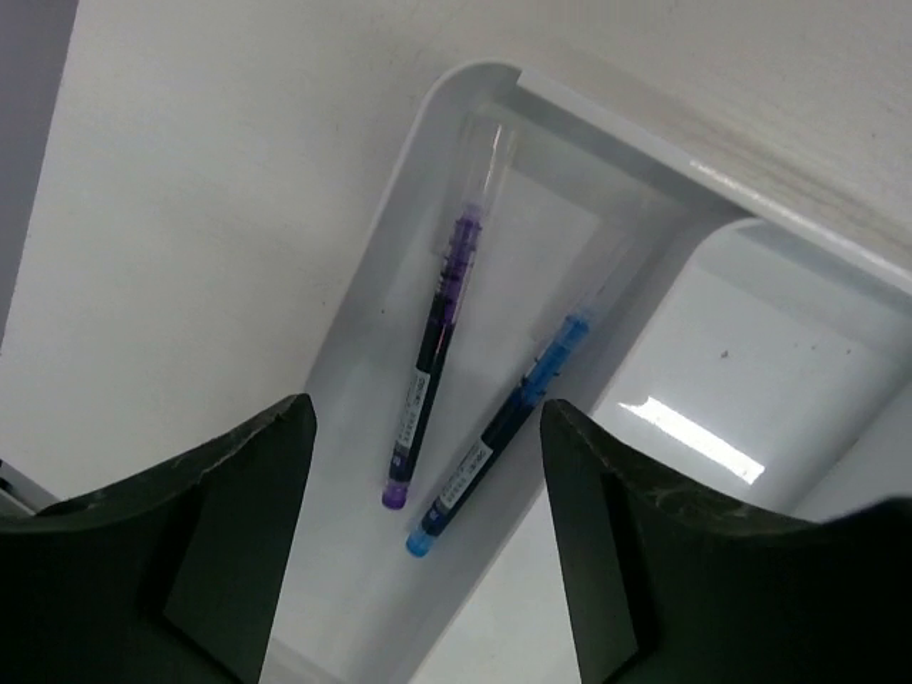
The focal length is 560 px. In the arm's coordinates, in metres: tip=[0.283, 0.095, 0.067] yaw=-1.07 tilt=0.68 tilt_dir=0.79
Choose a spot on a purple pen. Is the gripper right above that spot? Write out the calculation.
Purple pen: at (428, 364)
Going straight down, the gripper lands at: (463, 363)
Error right in the picture: about -0.011 m
Error up in the picture: about 0.001 m
Picture right, in the arm's axes = (cos(yaw), sin(yaw)) = (cos(-1.07), sin(-1.07)) = (0.480, -0.877)
Picture up, in the arm's axes = (-sin(yaw), cos(yaw)) = (0.877, 0.480)
Move = error right * picture right + error up * picture up = -0.011 * (0.480, -0.877) + 0.001 * (0.877, 0.480) = (-0.004, 0.010) m
New position = tip + move = (0.283, 0.095) + (-0.004, 0.010) = (0.279, 0.105) m
Length of the move = sqrt((-0.004)^2 + 0.010^2) = 0.011 m
Lined up (within 0.02 m)? 0.011 < 0.02, so yes
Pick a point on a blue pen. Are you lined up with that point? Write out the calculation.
Blue pen: at (499, 435)
Going straight down, the gripper lands at: (463, 363)
Error right in the picture: about 0.013 m
Error up in the picture: about -0.023 m
Picture right, in the arm's axes = (cos(yaw), sin(yaw)) = (cos(-1.07), sin(-1.07)) = (0.480, -0.877)
Picture up, in the arm's axes = (-sin(yaw), cos(yaw)) = (0.877, 0.480)
Move = error right * picture right + error up * picture up = 0.013 * (0.480, -0.877) + (-0.023) * (0.877, 0.480) = (-0.014, -0.022) m
New position = tip + move = (0.283, 0.095) + (-0.014, -0.022) = (0.269, 0.073) m
Length of the move = sqrt((-0.014)^2 + (-0.022)^2) = 0.026 m
Lined up (within 0.02 m)? 0.026 >= 0.02, so no
